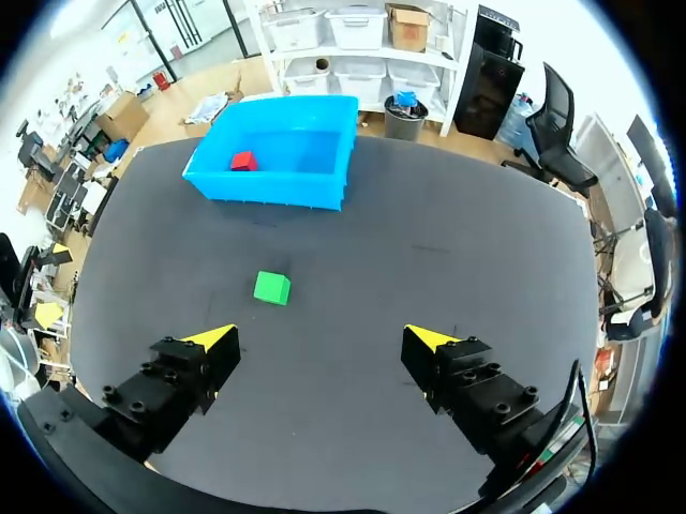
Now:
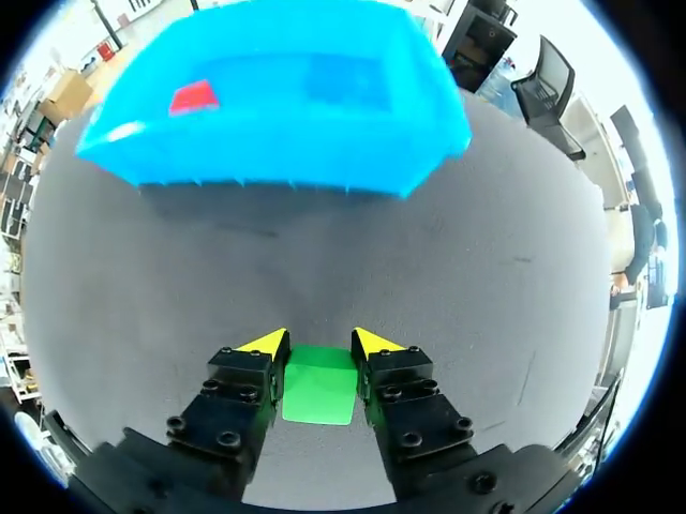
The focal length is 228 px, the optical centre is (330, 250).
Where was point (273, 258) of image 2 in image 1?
[274, 237]
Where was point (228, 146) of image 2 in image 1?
[258, 186]
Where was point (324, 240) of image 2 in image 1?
[297, 230]
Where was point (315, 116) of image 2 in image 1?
[283, 177]
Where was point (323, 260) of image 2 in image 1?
[295, 239]
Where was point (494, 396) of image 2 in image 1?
hidden
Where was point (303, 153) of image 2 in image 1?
[286, 190]
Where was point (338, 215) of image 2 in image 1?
[305, 220]
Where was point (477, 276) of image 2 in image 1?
[383, 255]
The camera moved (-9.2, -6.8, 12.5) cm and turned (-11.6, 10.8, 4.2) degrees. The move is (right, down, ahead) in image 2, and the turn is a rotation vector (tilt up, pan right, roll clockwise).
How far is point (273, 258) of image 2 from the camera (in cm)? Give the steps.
In image 1: (274, 237)
Lens distortion: small
With the camera's turn undone = (274, 237) rotated by (11.6, -10.8, -4.2) degrees = (220, 193)
Parallax in y = 193 - 258 = -65 px
Pixels from centre = 193 - 250 = -57 px
Depth = (focal length · move down - pixels from centre · move ahead) / parallax = (228 · (-6.8) - (-57) · 12.5) / (-65) = (-1550.4 - (-712.5)) / (-65) = -837.9 / (-65) = 12.9 cm
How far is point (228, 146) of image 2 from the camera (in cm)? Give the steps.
In image 1: (258, 186)
Lens distortion: too large to triangulate
Estimated depth ≈ 9.0 cm
